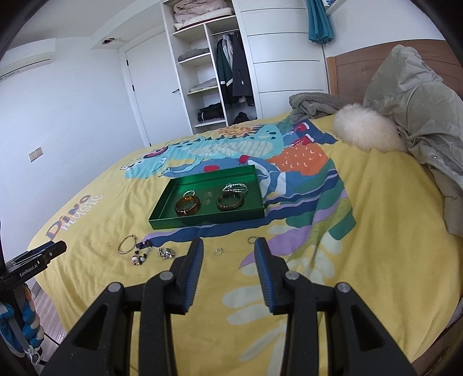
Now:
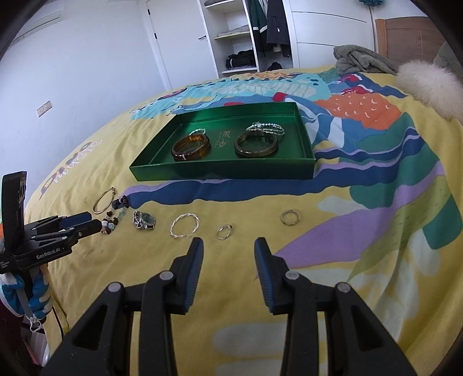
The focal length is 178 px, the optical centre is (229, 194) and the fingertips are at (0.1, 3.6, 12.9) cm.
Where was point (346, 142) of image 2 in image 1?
[287, 190]
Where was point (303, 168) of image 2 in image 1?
[258, 212]
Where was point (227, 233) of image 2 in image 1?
[220, 252]
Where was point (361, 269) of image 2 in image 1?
[293, 258]
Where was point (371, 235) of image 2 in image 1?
[299, 241]
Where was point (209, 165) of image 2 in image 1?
[202, 217]
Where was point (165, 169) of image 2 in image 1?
[174, 221]
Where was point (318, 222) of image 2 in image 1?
[267, 239]
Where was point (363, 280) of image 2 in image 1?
[294, 263]
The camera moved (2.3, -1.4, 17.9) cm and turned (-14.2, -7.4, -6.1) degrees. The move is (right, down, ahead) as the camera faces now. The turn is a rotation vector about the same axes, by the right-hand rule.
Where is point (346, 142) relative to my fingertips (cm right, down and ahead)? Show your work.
In image 1: (287, 190)
Lens distortion: too large to triangulate
Depth ≈ 24.1 cm
Right of the camera ≈ 19.6 cm
Down from the camera ≈ -8.8 cm
From the fingertips = (right, down, depth) − fingertips = (19.6, -8.8, 24.1) − (0.1, 3.6, 12.9) = (19.5, -12.4, 11.2) cm
Between the fingers? no
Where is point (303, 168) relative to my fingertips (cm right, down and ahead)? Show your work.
In image 1: (258, 212)
Lens distortion: too large to triangulate
Depth ≈ 21.3 cm
Right of the camera ≈ 9.6 cm
Down from the camera ≈ -3.4 cm
From the fingertips = (right, down, depth) − fingertips = (9.6, -3.4, 21.3) − (0.1, 3.6, 12.9) = (9.5, -7.0, 8.4) cm
Between the fingers? no
